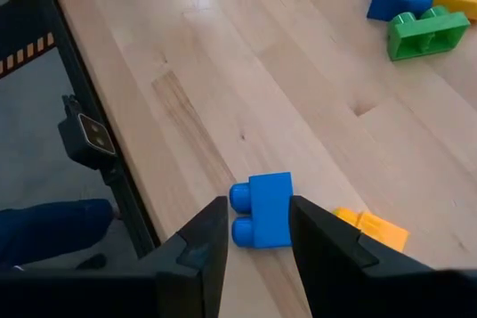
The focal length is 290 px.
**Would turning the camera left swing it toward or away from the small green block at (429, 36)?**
away from

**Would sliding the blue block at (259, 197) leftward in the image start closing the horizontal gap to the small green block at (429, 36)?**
no

